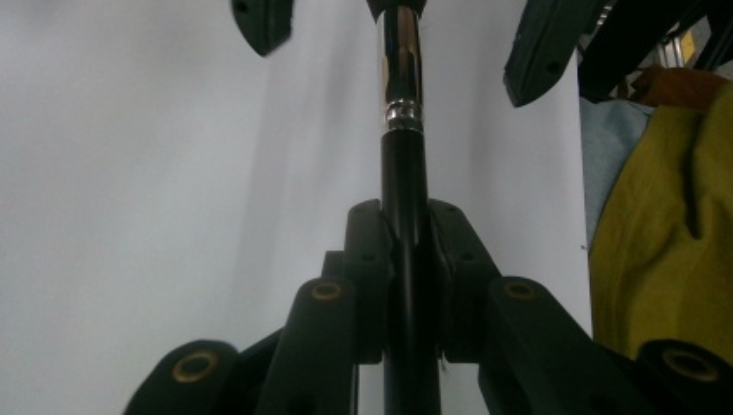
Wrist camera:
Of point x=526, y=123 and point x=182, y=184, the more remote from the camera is point x=526, y=123.
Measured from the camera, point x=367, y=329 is 6.9 cm away.
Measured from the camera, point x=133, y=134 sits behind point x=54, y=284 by 2.3 cm.
